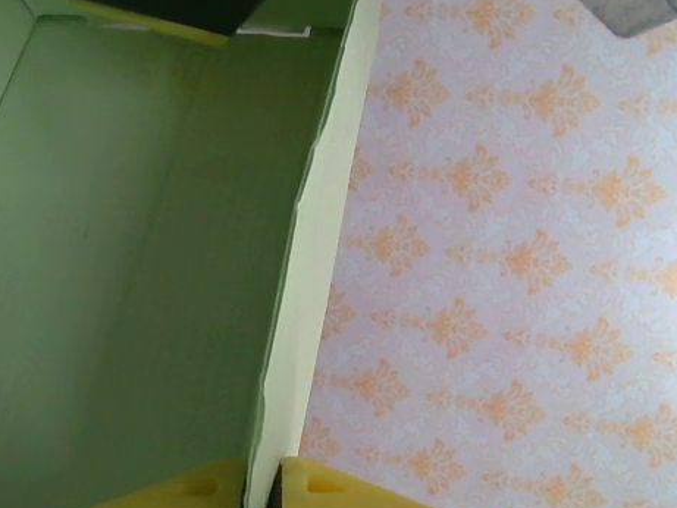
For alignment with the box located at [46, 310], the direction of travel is left.
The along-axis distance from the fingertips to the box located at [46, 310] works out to 8.4 cm.
